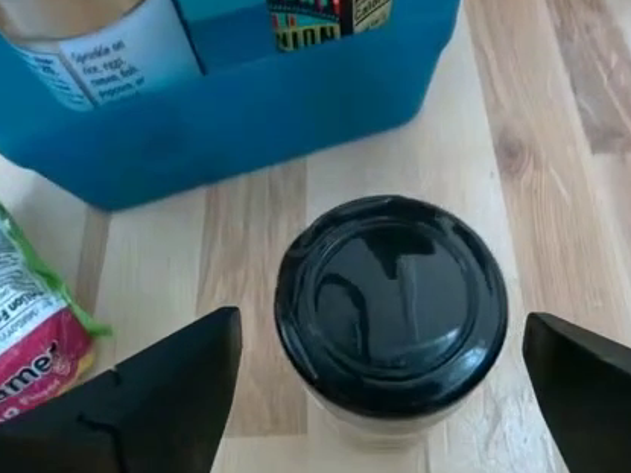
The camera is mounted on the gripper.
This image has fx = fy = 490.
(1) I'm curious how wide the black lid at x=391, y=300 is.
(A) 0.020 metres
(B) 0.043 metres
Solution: (B) 0.043 metres
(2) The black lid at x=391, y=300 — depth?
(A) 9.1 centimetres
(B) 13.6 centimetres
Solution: (A) 9.1 centimetres
